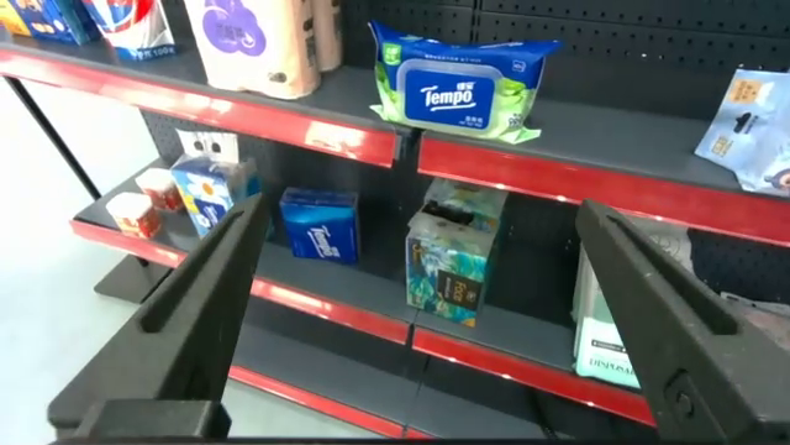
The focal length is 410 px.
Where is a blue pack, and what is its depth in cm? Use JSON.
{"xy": [319, 211], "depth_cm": 78.2}
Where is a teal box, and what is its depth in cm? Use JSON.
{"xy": [215, 183], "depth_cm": 78.2}
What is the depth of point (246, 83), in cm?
52.9
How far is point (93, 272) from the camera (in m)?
1.922
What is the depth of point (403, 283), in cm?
82.0
